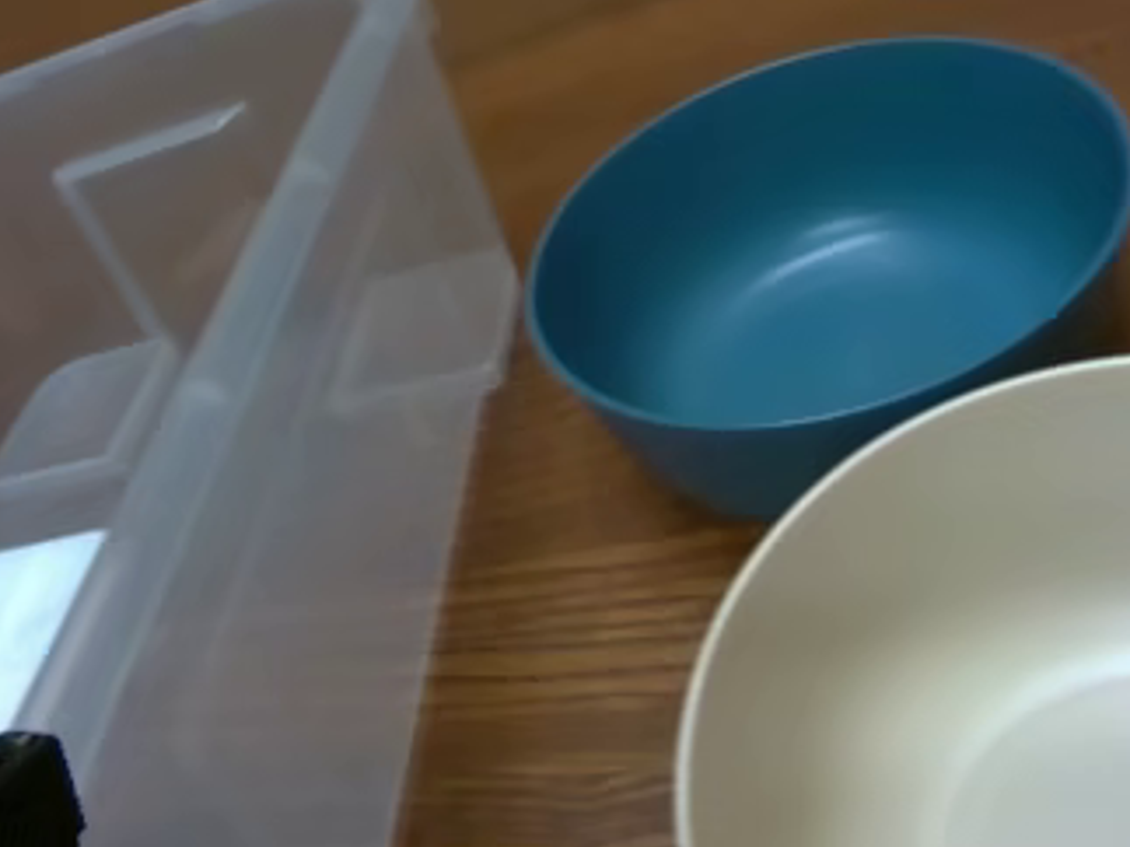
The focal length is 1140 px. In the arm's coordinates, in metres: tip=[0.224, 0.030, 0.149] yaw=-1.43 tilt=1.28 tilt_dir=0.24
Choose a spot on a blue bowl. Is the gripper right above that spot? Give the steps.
Blue bowl: pixel (830, 250)
Where the gripper would land: below the image
Error right in the image ~ 0.028 m
Error up in the image ~ 0.269 m
Image right, in the arm's axes = (cos(yaw), sin(yaw)) = (cos(-1.43), sin(-1.43)) = (0.140, -0.990)
Image up, in the arm's axes = (-sin(yaw), cos(yaw)) = (0.990, 0.140)
Move = error right * image right + error up * image up = 0.028 * (0.140, -0.990) + 0.269 * (0.990, 0.140) = (0.270, 0.010) m
Goal = tip + move = (0.224, 0.030) + (0.270, 0.010) = (0.494, 0.040) m
Length of the move = sqrt(0.270**2 + 0.010**2) = 0.270 m
Lined up (within 0.02 m)? 0.270 >= 0.02, so no
